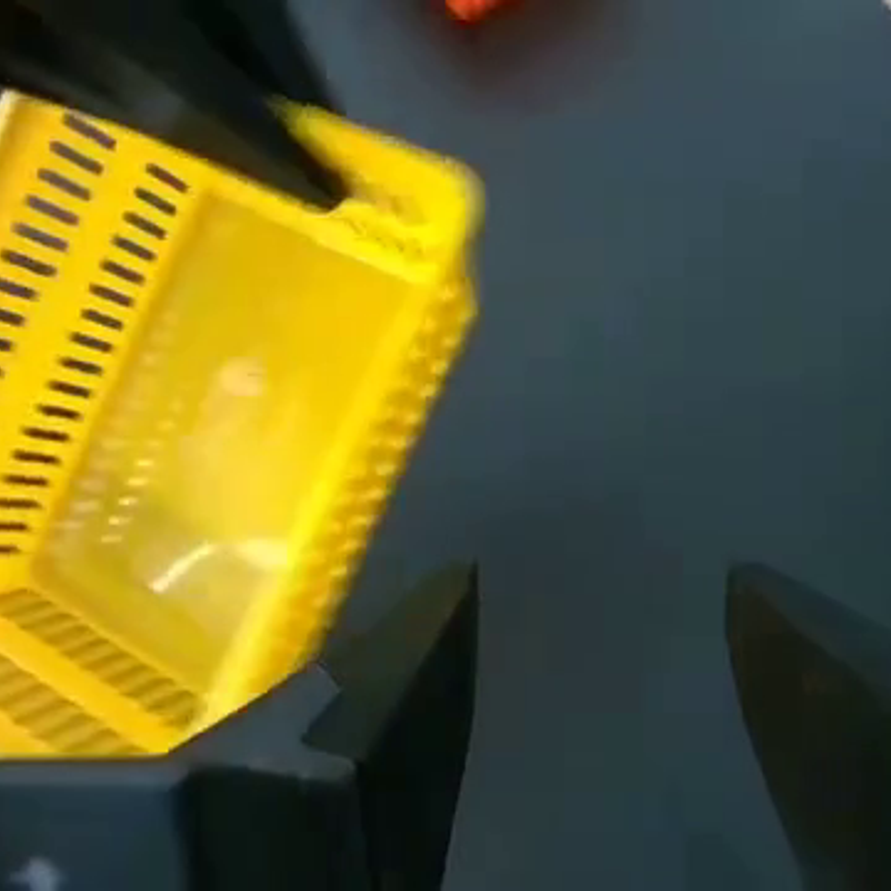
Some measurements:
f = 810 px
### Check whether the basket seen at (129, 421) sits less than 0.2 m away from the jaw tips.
Yep.

